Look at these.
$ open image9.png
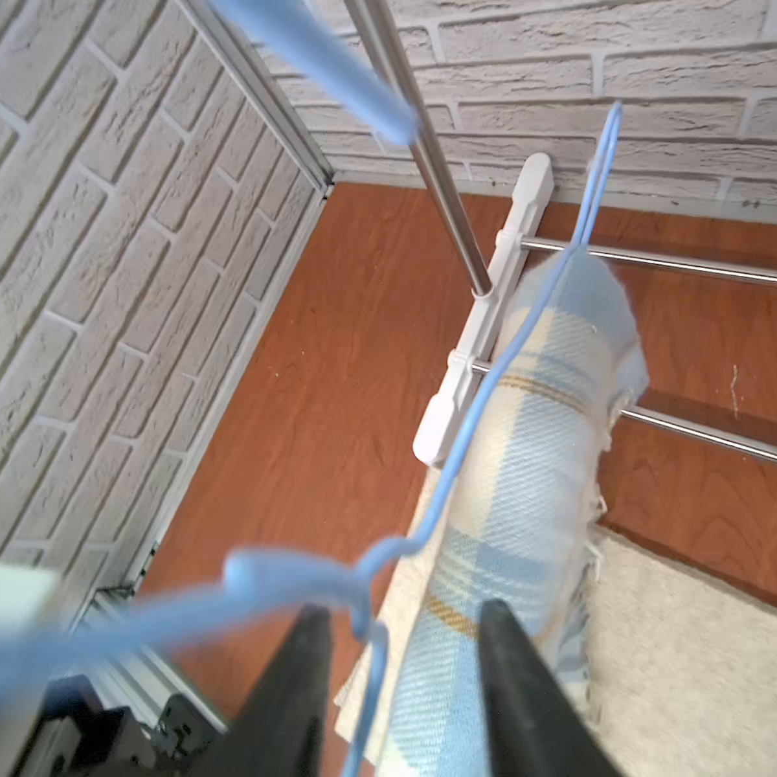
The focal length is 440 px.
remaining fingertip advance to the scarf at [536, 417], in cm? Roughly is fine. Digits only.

14

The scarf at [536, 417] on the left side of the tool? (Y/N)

N

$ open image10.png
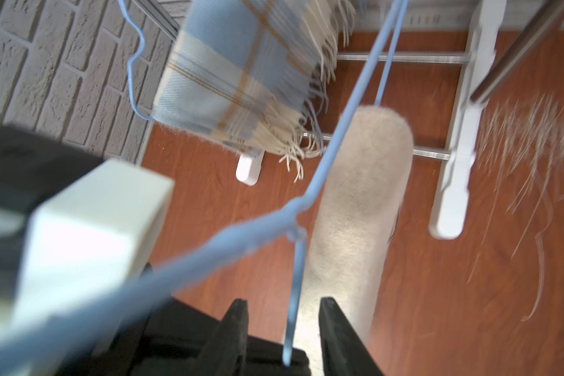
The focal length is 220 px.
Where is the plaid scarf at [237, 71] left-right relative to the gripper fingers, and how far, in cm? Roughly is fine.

left: 6

